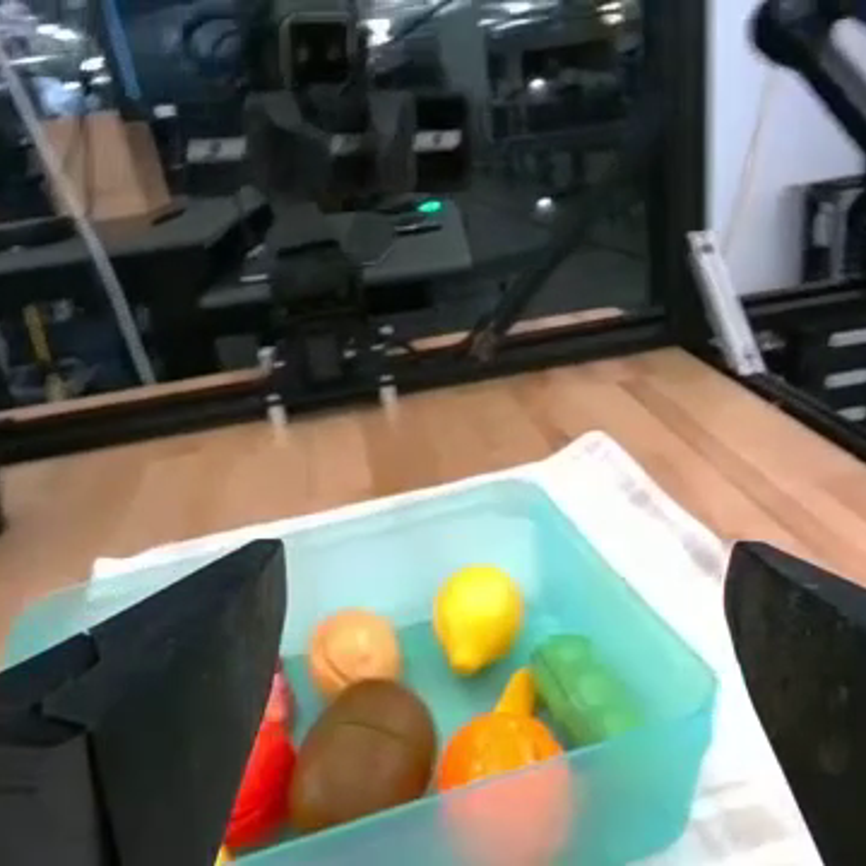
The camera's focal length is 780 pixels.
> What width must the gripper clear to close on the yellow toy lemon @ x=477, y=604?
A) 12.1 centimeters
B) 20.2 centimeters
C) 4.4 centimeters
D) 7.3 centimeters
C)
